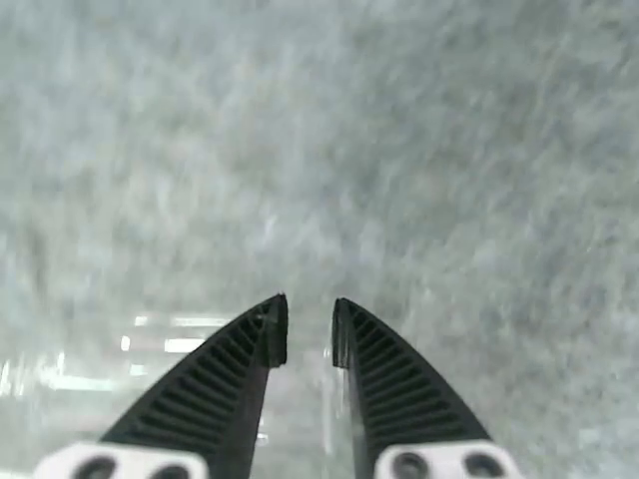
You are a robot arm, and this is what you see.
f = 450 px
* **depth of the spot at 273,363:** 11.8 centimetres
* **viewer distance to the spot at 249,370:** 10.6 centimetres
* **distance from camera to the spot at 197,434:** 8.8 centimetres
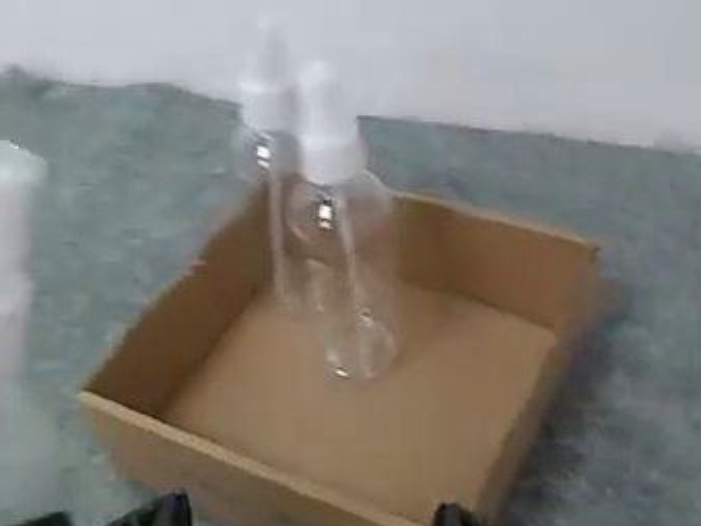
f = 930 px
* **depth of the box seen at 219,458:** 33.3 centimetres
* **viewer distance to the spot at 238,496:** 34.8 centimetres
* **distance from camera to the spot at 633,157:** 51.7 centimetres
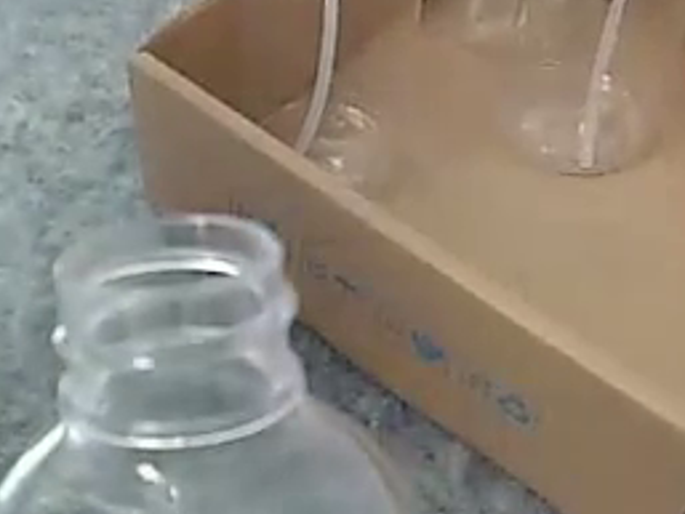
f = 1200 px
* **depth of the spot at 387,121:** 35.8 centimetres
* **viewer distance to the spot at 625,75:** 33.2 centimetres
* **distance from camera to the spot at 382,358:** 29.0 centimetres
